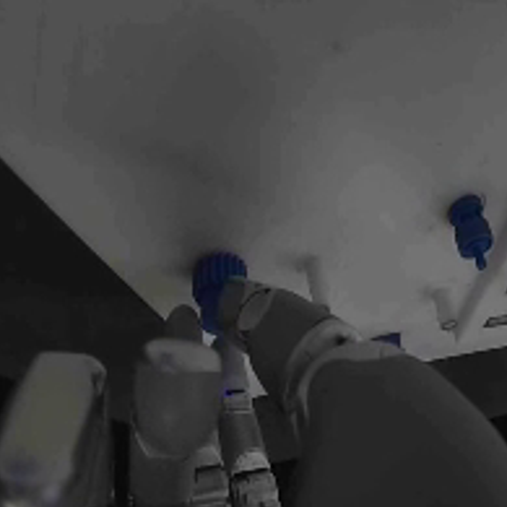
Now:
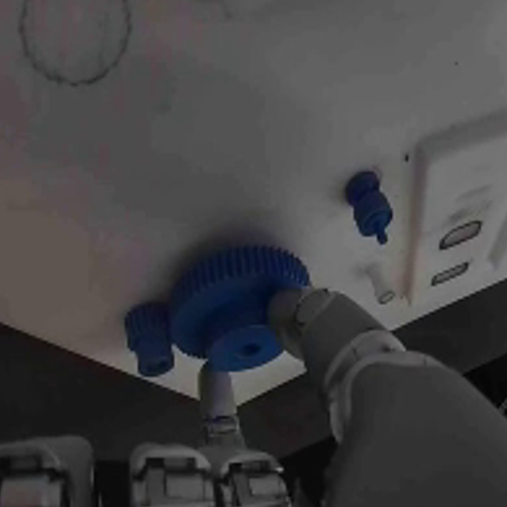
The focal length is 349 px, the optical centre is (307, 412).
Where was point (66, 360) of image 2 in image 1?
[112, 290]
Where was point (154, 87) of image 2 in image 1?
[339, 21]
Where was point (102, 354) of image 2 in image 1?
[154, 296]
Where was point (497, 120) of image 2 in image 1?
out of view
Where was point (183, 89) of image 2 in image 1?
[363, 39]
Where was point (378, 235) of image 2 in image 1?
[477, 260]
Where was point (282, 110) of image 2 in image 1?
[435, 105]
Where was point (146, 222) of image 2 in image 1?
[264, 162]
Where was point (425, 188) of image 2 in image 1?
out of view
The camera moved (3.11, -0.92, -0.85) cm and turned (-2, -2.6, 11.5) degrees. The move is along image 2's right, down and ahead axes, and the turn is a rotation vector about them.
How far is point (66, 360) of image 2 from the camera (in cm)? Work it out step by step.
Same point in image 1: (112, 290)
Lens distortion: too large to triangulate
Depth by eye ≈ 14.3 cm
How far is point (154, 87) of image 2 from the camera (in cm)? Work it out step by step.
Same point in image 1: (339, 21)
Lens distortion: too large to triangulate
Depth by eye ≈ 6.3 cm
